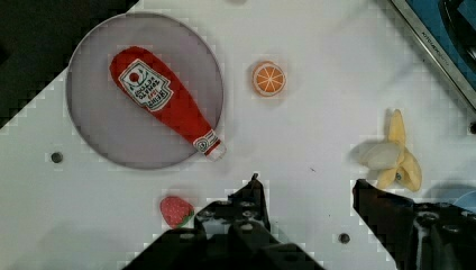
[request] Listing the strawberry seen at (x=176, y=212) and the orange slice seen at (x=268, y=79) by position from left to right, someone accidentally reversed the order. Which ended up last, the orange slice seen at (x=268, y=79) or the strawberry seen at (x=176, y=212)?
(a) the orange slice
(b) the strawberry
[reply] b
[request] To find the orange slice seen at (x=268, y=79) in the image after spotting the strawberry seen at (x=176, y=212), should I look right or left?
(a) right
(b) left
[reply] a
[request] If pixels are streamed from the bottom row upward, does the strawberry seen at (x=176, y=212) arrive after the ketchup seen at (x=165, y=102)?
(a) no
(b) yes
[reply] a
